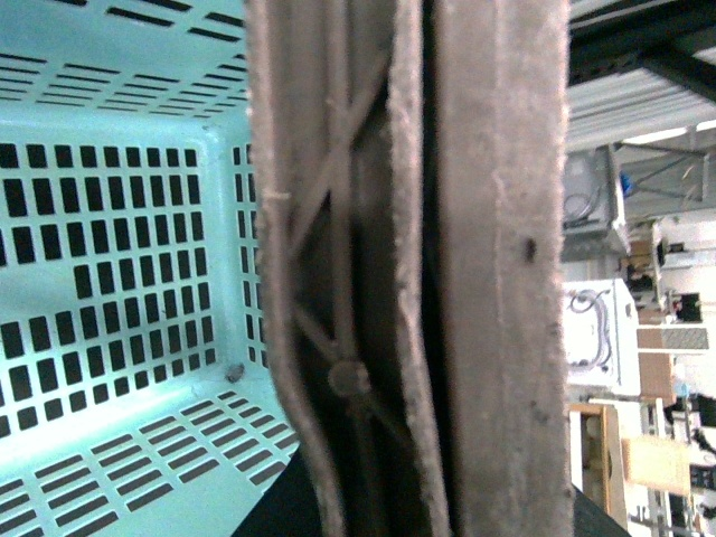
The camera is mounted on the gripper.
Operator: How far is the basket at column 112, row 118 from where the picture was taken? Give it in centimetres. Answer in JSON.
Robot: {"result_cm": 26.9}
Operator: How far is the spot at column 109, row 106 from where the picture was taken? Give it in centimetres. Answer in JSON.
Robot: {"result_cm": 25.2}
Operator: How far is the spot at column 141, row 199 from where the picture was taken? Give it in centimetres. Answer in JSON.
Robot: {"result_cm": 29.5}
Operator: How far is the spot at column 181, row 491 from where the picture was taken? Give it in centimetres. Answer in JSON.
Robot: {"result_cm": 25.2}
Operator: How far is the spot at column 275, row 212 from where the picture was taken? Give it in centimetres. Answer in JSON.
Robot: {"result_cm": 8.0}
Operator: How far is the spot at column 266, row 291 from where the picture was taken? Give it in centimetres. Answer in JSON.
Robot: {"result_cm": 8.2}
